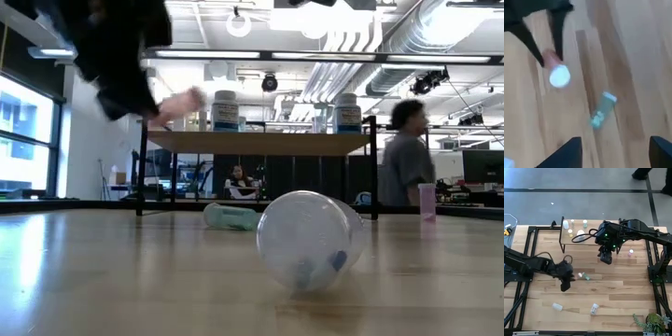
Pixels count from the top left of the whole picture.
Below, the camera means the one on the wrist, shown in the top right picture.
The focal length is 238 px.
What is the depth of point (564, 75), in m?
0.292
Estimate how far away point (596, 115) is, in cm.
42.4
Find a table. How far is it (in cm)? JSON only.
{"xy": [665, 68], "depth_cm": 42.6}
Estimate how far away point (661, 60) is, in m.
0.429
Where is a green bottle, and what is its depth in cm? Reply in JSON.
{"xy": [603, 110], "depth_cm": 42.5}
